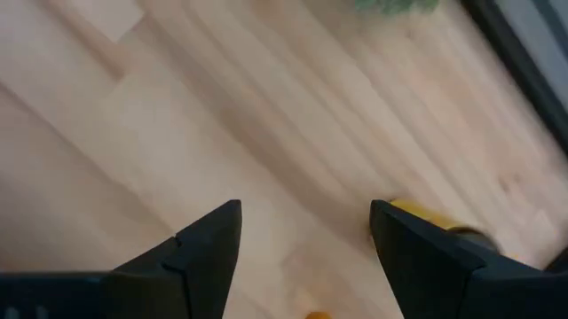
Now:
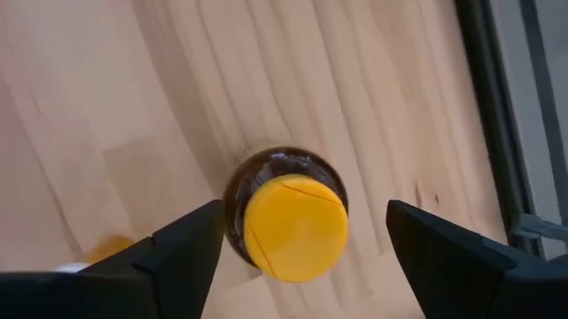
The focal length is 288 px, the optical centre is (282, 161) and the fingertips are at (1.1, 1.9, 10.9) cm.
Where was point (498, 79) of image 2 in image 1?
[536, 70]
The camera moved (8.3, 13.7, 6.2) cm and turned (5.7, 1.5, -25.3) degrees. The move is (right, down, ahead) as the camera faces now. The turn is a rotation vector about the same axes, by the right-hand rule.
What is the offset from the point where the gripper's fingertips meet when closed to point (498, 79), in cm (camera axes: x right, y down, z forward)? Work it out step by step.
Same point in image 1: (536, 70)
Lens distortion: small
Without the rotation = (536, 70) rotated by (-5.7, -1.5, 25.3) degrees = (529, 212)
Parallax in y = 212 - 79 = 133 px
Pixels from centre = 212 - 161 = 51 px
Depth = (focal length * move down - pixels from centre * move ahead) / parallax = (288 * 13.7 - 51 * 6.2) / 133 = (3945.6 - 316.2) / 133 = 3629.4 / 133 = 27.3 cm
Right of the camera ~ 20.8 cm
Down from the camera ~ -7.9 cm
From the fingertips = (right, down, depth) - fingertips = (20.8, -7.9, 27.3) - (1.1, 1.9, 10.9) = (19.7, -9.8, 16.4) cm
Between the fingers? no
